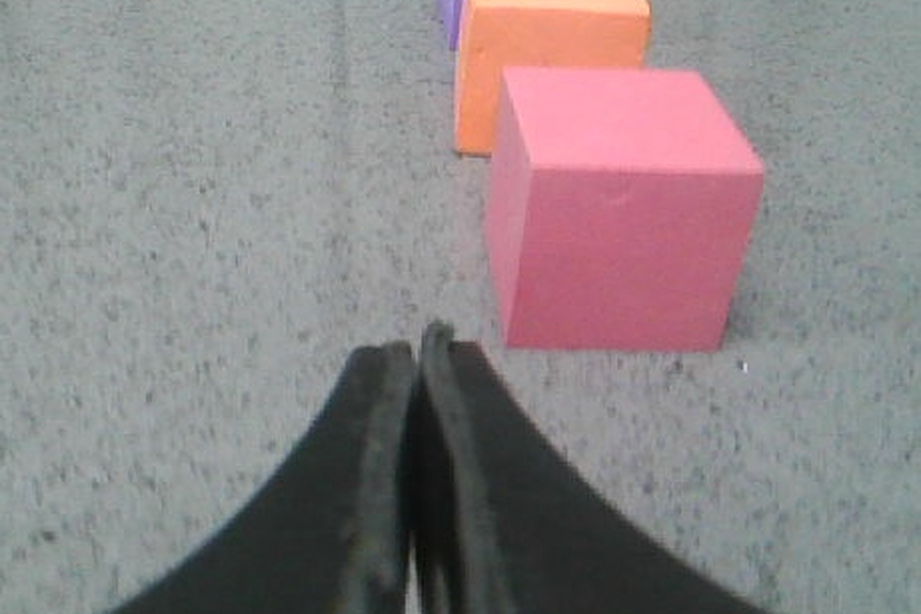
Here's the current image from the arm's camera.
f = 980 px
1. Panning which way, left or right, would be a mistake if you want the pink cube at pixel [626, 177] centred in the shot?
left
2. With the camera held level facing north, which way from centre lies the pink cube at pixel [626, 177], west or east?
east
